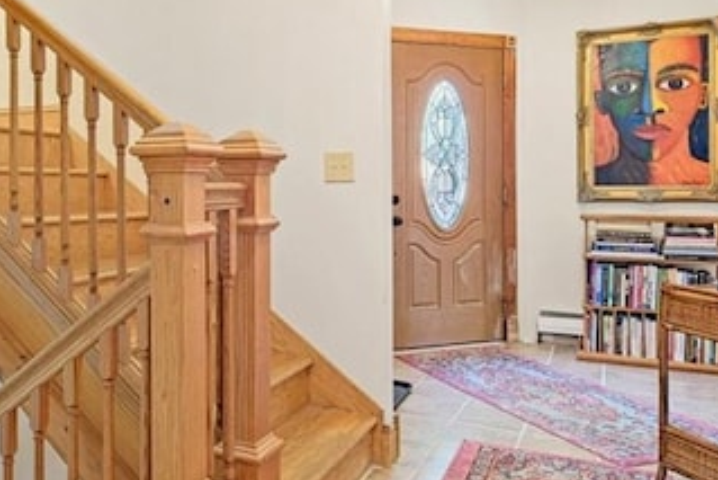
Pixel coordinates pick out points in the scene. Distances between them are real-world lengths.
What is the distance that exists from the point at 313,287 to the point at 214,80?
979 millimetres

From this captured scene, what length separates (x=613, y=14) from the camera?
4.81 m

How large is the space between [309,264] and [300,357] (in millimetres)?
383

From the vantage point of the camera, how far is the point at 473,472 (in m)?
2.76

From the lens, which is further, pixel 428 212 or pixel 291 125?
pixel 428 212

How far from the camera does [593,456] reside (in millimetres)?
2964

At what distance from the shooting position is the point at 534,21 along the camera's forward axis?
16.3ft

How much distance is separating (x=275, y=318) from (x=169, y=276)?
59.1 inches

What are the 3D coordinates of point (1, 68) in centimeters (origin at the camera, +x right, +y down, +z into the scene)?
(-178, -85, 317)

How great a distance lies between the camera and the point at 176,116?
293 centimetres

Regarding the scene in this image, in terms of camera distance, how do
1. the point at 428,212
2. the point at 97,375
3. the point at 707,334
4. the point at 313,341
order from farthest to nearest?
1. the point at 428,212
2. the point at 313,341
3. the point at 707,334
4. the point at 97,375

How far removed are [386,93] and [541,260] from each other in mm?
2653

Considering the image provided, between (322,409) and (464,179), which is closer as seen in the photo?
(322,409)

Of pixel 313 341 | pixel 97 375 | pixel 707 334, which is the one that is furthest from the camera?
pixel 313 341

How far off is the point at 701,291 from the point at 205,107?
6.38ft

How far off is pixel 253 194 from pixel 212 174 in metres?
0.13

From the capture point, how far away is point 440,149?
4.77 metres

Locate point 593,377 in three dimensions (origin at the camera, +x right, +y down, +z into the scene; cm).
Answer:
(129, 77, 422)

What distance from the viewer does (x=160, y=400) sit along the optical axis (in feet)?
4.86

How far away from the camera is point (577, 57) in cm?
488

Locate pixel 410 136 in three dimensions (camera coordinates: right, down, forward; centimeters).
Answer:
(31, -68, 461)

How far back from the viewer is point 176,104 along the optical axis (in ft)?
9.61

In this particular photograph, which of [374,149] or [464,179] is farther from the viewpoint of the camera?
[464,179]
